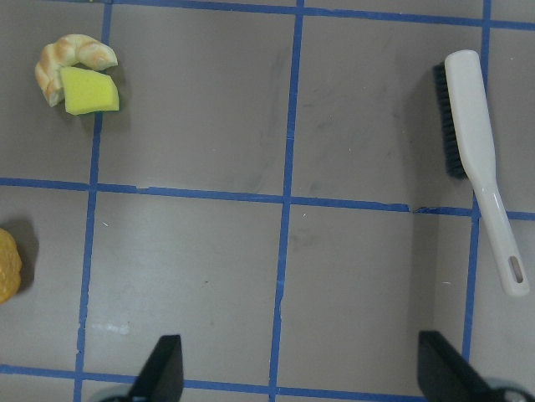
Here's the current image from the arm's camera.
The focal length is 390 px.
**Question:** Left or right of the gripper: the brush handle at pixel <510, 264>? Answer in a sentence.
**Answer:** For the brush handle at pixel <510, 264>, it's right.

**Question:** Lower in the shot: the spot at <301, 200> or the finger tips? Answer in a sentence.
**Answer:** The finger tips are lower in the shot.

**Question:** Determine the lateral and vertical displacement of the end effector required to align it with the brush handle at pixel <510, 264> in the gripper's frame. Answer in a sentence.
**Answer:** Shift 24.8 centimeters to the right and 3.6 centimeters down.

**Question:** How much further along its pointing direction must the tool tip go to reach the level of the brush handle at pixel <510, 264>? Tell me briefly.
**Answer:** Something like 26.0 centimeters.

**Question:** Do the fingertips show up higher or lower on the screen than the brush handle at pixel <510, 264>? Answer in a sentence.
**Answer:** The fingertips are lower in the photo.

